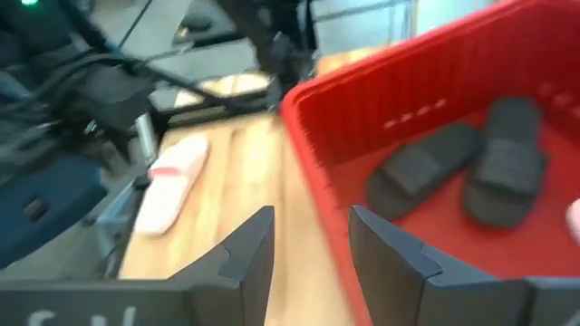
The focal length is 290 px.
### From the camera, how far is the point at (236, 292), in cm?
5.3 cm.

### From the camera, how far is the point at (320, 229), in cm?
52.5 cm.

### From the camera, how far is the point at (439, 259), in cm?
6.5 cm.

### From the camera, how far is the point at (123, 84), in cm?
28.5 cm.

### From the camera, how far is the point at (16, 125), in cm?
25.6 cm.

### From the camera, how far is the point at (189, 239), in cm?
57.6 cm.

